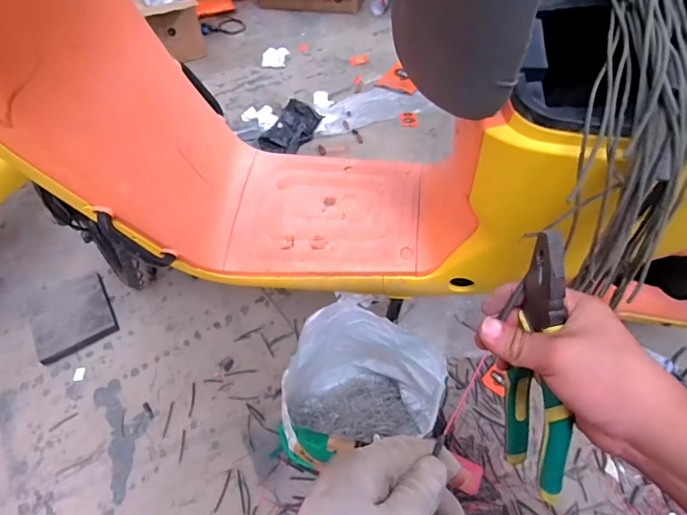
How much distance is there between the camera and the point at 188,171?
694 millimetres

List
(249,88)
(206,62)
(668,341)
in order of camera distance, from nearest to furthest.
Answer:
(668,341)
(249,88)
(206,62)

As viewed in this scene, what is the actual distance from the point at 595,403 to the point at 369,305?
2.334 feet

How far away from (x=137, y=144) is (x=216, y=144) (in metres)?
0.188

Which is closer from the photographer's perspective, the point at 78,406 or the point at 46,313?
the point at 78,406

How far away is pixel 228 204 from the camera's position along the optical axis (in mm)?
779

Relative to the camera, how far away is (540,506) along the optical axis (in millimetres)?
718

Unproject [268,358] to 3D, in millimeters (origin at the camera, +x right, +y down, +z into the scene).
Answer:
(-158, 213, 900)

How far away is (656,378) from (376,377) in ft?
2.051

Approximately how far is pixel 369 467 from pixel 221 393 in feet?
2.261

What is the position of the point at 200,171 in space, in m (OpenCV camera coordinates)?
(-0.242, -0.145, 0.720)

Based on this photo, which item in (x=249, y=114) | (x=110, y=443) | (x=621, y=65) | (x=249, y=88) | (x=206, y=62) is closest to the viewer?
(x=621, y=65)

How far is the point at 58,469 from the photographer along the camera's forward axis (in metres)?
0.785

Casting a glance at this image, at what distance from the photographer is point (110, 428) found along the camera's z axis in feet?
2.706

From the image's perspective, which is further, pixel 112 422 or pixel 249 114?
pixel 249 114

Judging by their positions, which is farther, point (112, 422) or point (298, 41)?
point (298, 41)

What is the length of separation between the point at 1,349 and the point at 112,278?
0.261 meters

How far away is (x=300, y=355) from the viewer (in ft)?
2.234

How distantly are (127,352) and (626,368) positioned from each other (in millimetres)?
932

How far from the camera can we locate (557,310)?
0.291 m

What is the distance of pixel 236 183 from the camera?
0.815 meters

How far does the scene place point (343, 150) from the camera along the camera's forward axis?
1312mm

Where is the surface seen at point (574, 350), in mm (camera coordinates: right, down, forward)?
(142, 57, 261)
